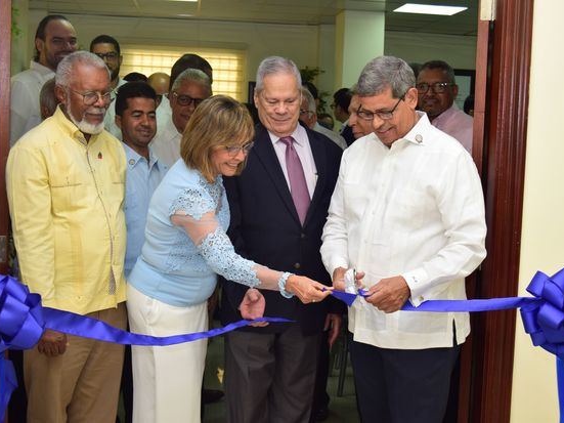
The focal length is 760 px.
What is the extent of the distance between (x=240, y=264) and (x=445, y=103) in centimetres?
193

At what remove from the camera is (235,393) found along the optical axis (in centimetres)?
295

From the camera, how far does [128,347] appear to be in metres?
3.40

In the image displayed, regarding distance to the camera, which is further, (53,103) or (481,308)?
(53,103)

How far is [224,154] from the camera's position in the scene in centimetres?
263

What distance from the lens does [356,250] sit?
2.71 metres

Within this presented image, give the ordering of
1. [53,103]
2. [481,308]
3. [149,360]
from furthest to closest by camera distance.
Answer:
[53,103] → [149,360] → [481,308]

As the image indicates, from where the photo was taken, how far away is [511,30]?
2664mm

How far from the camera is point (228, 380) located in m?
2.97

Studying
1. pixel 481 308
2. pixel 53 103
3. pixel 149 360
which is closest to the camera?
pixel 481 308

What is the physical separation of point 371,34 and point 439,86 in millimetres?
6376

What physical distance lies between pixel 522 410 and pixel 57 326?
1.71m

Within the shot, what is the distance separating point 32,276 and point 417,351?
134 cm

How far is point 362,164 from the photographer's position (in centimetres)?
277

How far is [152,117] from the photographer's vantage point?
3.33 meters

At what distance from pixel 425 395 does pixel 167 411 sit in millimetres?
904

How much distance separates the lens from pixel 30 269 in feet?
8.42

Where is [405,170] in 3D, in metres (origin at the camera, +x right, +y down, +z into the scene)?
(0.42, -0.14, 2.61)

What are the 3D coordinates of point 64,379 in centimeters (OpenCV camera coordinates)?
(-79, 61, 276)

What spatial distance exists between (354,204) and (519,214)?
583mm

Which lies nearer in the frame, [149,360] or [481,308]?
[481,308]

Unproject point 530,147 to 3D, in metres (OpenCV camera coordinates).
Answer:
(0.88, -0.22, 2.70)

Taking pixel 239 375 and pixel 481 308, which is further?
pixel 239 375
